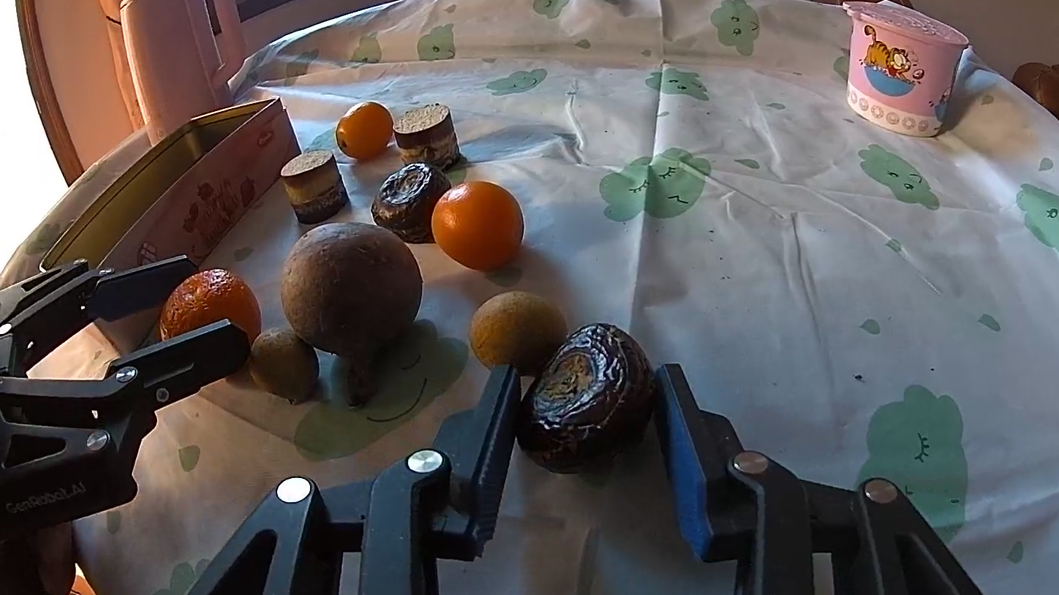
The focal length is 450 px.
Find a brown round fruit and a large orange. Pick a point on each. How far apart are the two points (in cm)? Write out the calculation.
Brown round fruit: at (352, 281), depth ≈ 12.0 cm
Large orange: at (477, 226), depth ≈ 15.9 cm
Difference in the image plane ≈ 3.5 cm
Depth difference = 15.9 - 12.0 = 3.9 cm
Distance = sqrt(difference in the image plane^2 + depth difference^2) = sqrt(3.5^2 + 3.9^2) = 5.2 cm
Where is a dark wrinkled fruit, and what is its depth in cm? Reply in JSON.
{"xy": [587, 407], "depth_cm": 9.8}
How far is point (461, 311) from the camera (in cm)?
15.8
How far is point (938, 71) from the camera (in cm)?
21.9
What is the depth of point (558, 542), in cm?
9.5
